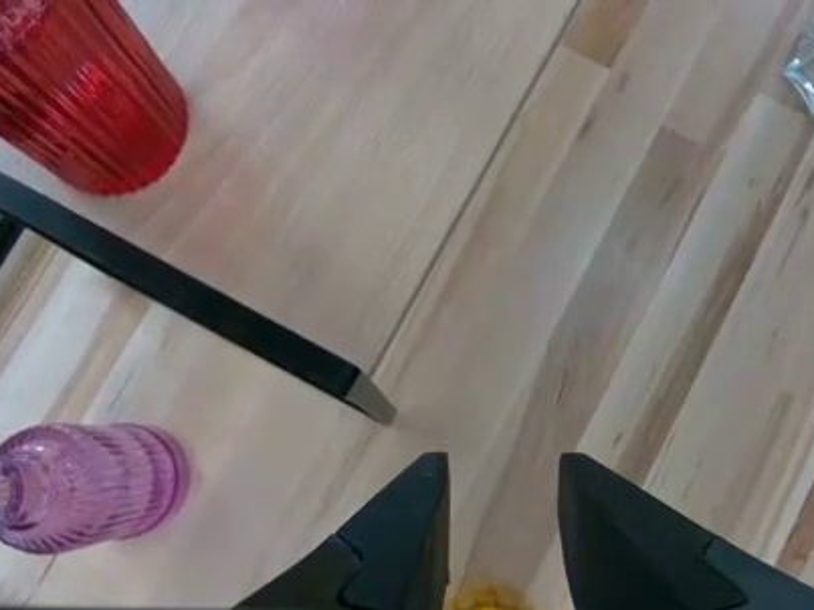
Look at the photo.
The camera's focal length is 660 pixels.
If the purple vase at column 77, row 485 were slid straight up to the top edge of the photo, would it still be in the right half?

No

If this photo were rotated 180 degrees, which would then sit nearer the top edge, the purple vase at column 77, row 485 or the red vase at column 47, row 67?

The purple vase

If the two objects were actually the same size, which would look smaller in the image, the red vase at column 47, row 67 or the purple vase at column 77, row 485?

The purple vase

